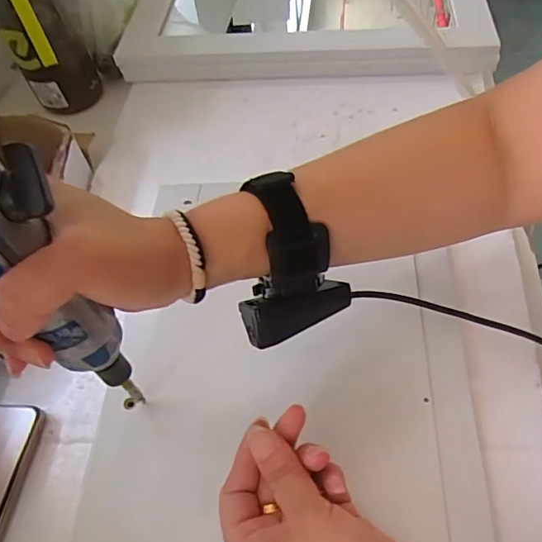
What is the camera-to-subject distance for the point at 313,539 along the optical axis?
0.217m

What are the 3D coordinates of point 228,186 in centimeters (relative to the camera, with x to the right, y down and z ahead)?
(-3.8, -8.0, 47.4)

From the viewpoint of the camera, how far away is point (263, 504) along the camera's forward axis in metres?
0.267

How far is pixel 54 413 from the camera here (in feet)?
1.223

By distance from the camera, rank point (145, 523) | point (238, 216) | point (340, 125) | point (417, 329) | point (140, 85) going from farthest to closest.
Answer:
point (140, 85) > point (340, 125) > point (417, 329) > point (145, 523) > point (238, 216)

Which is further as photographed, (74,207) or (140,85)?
(140,85)

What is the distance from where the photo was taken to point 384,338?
0.343 m

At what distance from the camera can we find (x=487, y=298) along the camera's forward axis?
373 millimetres

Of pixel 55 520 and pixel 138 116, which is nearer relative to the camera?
pixel 55 520

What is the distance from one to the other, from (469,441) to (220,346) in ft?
0.589

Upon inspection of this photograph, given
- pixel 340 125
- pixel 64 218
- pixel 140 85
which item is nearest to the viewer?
pixel 64 218

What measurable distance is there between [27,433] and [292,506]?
225 millimetres

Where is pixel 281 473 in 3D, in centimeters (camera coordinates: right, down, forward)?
(0.6, 10.3, 24.9)

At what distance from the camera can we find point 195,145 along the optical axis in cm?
53.4

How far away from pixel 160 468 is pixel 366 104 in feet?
1.354

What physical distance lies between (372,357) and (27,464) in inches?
9.79

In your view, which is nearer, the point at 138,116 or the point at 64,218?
the point at 64,218

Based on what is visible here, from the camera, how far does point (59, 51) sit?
22.15 inches

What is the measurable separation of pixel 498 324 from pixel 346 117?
0.286m

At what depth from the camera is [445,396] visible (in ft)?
1.067

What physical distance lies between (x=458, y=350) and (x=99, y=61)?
1.786 ft

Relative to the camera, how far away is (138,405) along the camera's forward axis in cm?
35.0

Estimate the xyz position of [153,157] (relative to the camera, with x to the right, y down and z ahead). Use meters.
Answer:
(-0.120, -0.118, 0.530)
